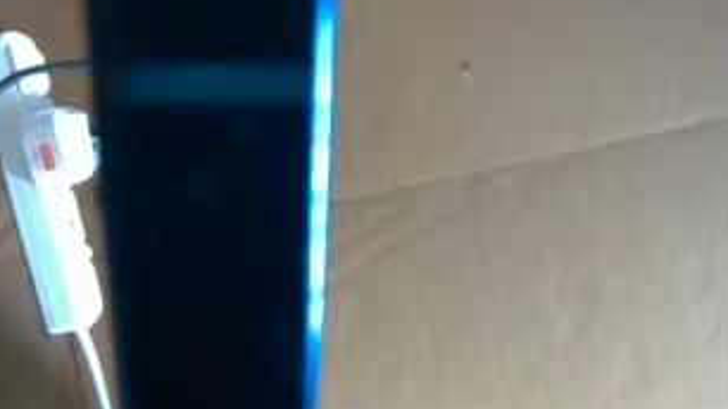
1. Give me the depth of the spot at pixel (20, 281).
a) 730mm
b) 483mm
b)
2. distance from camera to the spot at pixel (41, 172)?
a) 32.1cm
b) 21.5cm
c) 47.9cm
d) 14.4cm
c)
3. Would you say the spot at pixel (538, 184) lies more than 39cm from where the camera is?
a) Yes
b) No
a)
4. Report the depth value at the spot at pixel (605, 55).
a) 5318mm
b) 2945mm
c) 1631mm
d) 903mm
d)
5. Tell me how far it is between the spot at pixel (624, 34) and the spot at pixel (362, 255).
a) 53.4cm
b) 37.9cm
b)
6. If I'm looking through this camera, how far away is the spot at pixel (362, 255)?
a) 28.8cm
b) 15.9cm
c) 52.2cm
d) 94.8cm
d)
